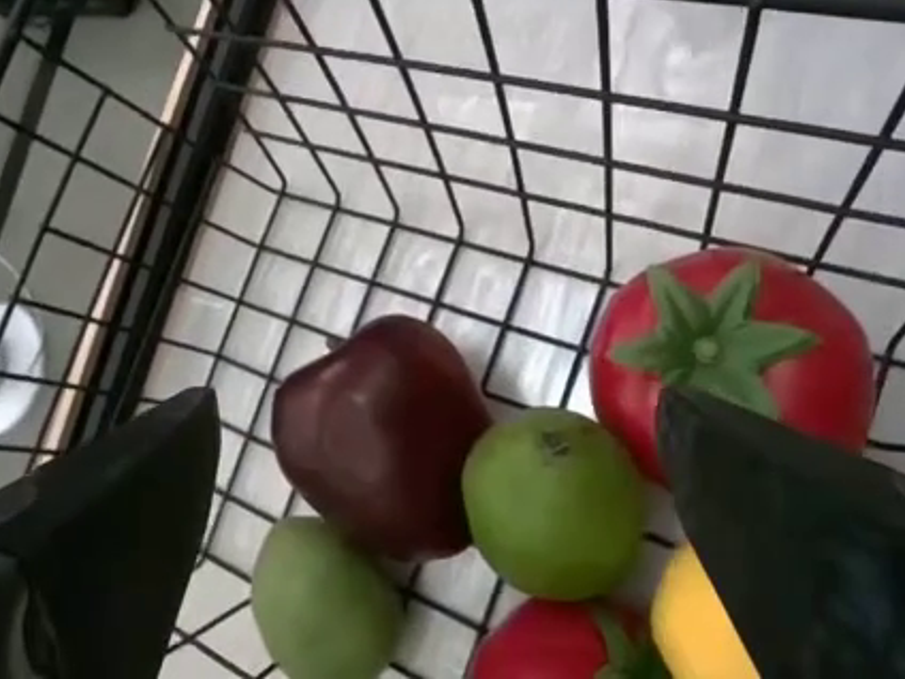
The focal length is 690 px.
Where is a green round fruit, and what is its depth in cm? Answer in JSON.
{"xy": [549, 475], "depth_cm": 16.5}
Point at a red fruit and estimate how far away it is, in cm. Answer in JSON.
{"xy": [378, 411], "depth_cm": 19.6}
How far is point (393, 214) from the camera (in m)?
0.282
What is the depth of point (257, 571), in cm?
21.9
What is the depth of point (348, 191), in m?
0.292
